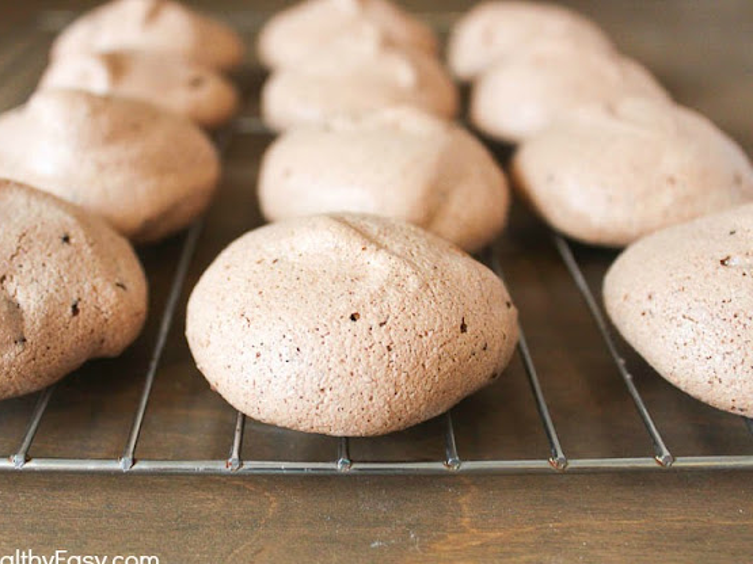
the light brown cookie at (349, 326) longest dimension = 2.3 in
